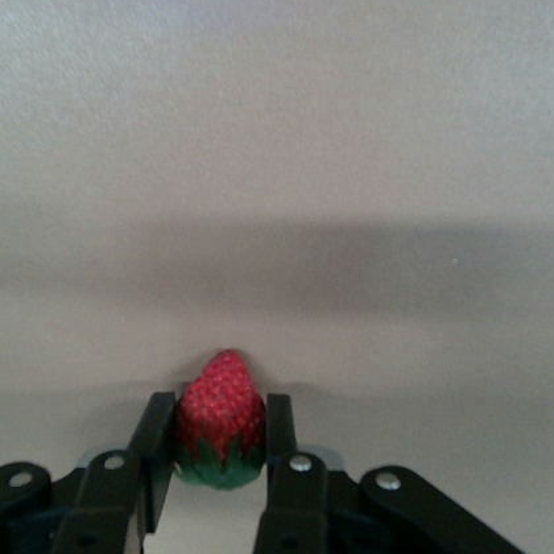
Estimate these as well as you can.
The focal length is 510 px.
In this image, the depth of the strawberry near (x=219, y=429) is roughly 142 millimetres.
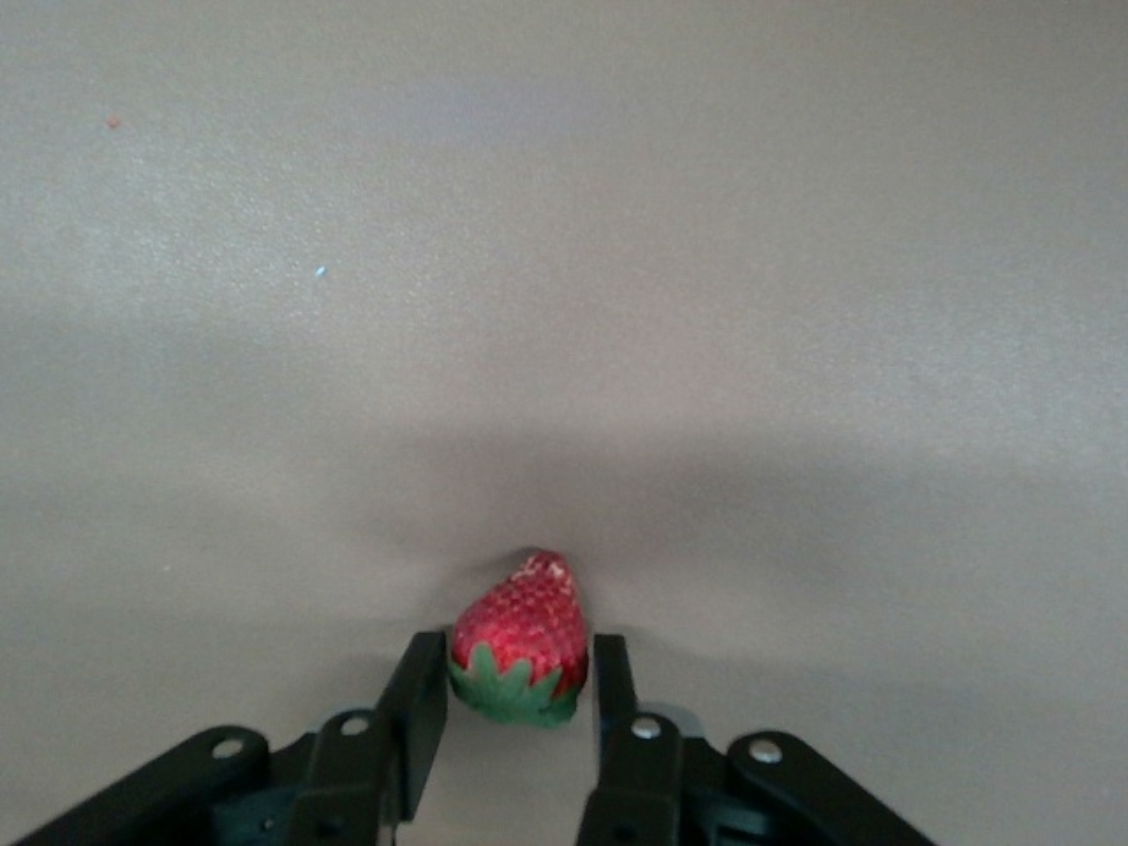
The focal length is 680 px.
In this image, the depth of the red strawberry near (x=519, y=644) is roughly 139 millimetres.
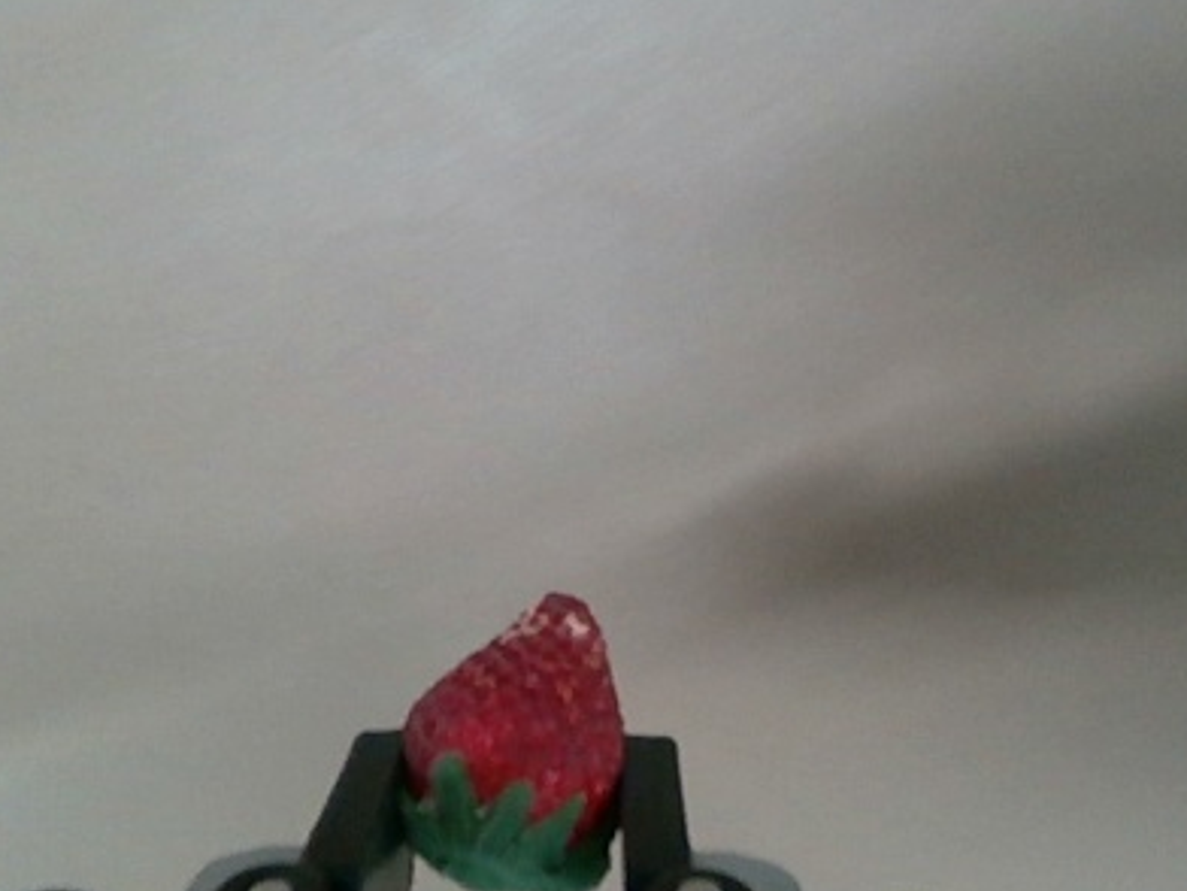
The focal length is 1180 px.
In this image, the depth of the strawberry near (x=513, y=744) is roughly 138 millimetres.
